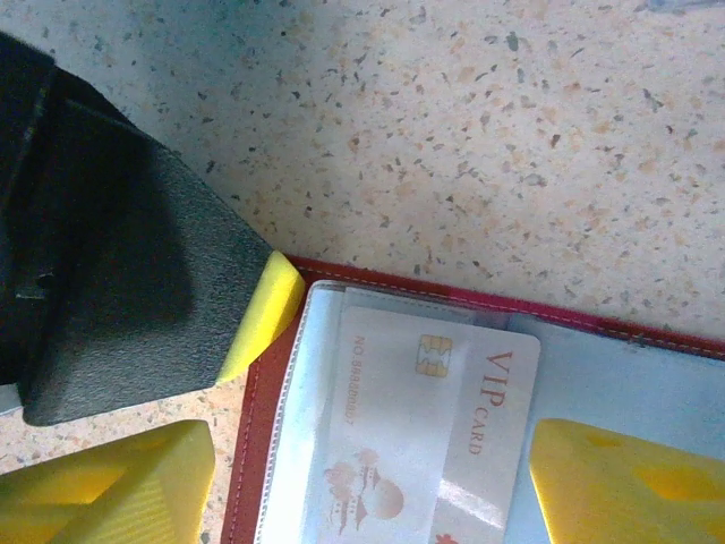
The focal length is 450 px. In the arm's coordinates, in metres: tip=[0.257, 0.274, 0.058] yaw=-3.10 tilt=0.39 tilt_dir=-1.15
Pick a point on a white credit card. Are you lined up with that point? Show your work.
White credit card: pixel (432, 393)
Going straight down, the gripper lands at: (389, 383)
Gap right in the image ≈ 0.012 m
Gap up in the image ≈ -0.003 m
Image right, in the arm's axes = (cos(yaw), sin(yaw)) = (cos(-3.10), sin(-3.10)) = (-0.999, -0.042)
Image up, in the arm's axes = (-sin(yaw), cos(yaw)) = (0.042, -0.999)
Move = gap right × image right + gap up × image up = 0.012 × (-0.999, -0.042) + (-0.003) × (0.042, -0.999) = (-0.012, 0.002) m
Goal = tip + move = (0.257, 0.274) + (-0.012, 0.002) = (0.245, 0.276) m
Distance to move = √((-0.012)² + 0.002²) = 0.012 m
Lined up (within 0.02 m)? 0.012 < 0.02, so yes
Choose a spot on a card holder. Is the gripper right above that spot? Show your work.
Card holder: pixel (263, 484)
Going straight down, the gripper lands at: (389, 383)
Gap right in the image ≈ -0.045 m
Gap up in the image ≈ -0.041 m
Image right, in the arm's axes = (cos(yaw), sin(yaw)) = (cos(-3.10), sin(-3.10)) = (-0.999, -0.042)
Image up, in the arm's axes = (-sin(yaw), cos(yaw)) = (0.042, -0.999)
Move = gap right × image right + gap up × image up = -0.045 × (-0.999, -0.042) + (-0.041) × (0.042, -0.999) = (0.043, 0.043) m
Goal = tip + move = (0.257, 0.274) + (0.043, 0.043) = (0.300, 0.317) m
Distance to move = √(0.043² + 0.043²) = 0.061 m
Lined up (within 0.02 m)? 0.061 ≥ 0.02, so no
